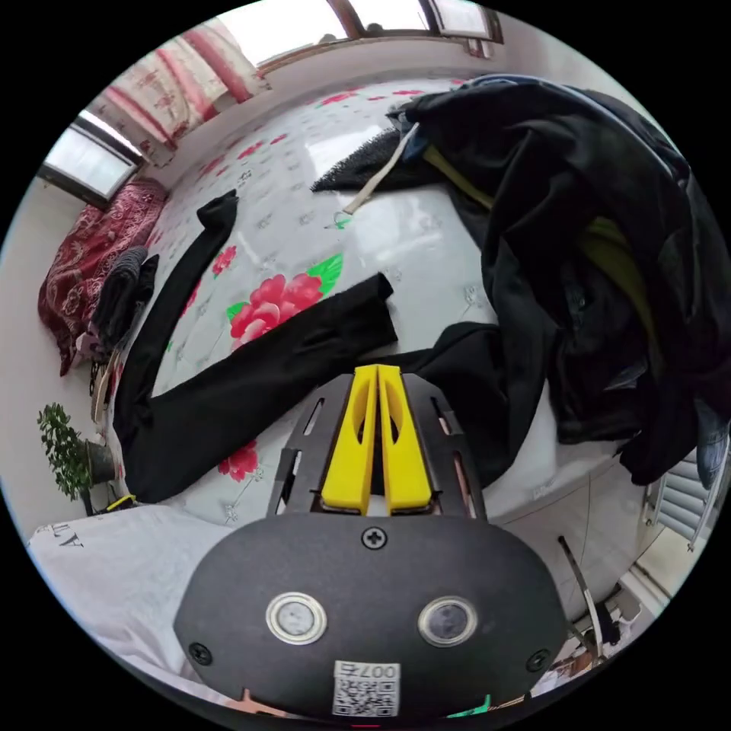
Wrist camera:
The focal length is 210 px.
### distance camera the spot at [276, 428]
Estimated at 31.6cm.

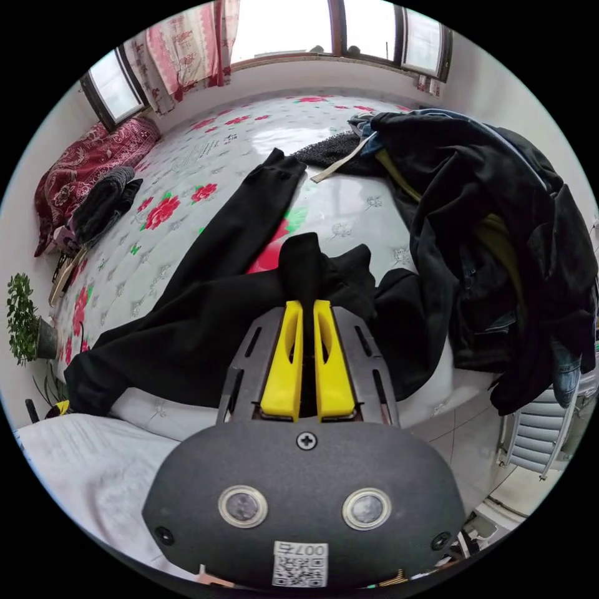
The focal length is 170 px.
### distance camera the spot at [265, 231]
Estimated at 33.3cm.

